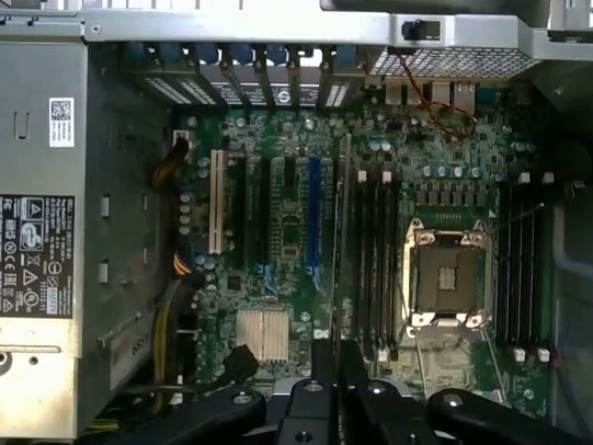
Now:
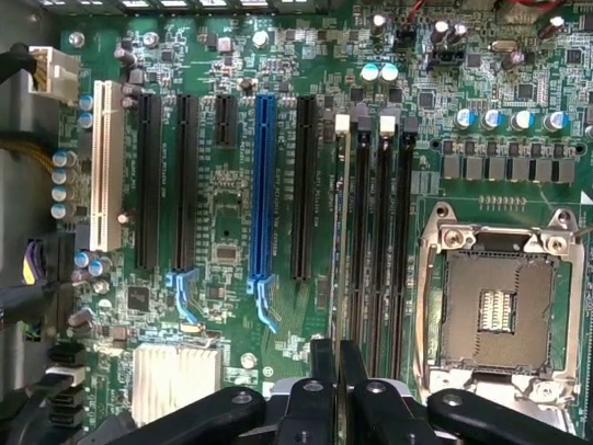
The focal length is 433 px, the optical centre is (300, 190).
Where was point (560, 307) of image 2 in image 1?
[480, 274]
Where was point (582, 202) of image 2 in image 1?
[490, 216]
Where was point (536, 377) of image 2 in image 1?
[469, 314]
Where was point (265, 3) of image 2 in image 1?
[314, 104]
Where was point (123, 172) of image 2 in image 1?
[224, 204]
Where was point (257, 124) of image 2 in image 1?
[310, 175]
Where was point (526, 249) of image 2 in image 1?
[461, 243]
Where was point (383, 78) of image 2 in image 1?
[382, 149]
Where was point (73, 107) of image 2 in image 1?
[190, 164]
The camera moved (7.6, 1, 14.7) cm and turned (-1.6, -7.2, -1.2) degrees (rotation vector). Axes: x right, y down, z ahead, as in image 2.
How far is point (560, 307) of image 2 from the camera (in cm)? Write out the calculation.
Same point in image 1: (480, 274)
Lens distortion: small
Corrected for the turn = (480, 274) rotated by (1.6, 7.2, 1.2) degrees = (545, 271)
Parallax in y = 271 − 307 = -36 px
Pixels from centre = 271 − 190 = 81 px
Depth = (focal length × move down − pixels from centre × move ahead) ÷ parallax = (433 × 1 − 81 × 14.7) ÷ (-36) = (433 − 1190.7) ÷ (-36) = -757.7 ÷ (-36) = 21.0 cm
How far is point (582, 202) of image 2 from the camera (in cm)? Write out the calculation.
Same point in image 1: (490, 216)
Lens distortion: small
Corrected for the turn = (490, 216) rotated by (1.6, 7.2, 1.2) degrees = (558, 210)
Parallax in x = 558 − 582 = -24 px
Pixels from centre = 558 − 300 = 258 px
Depth = (focal length × move right − pixels from centre × move ahead) ÷ parallax = (433 × 7.6 − 258 × 14.7) ÷ (-24) = (3290.8 − 3792.6) ÷ (-24) = -501.8 ÷ (-24) = 20.9 cm
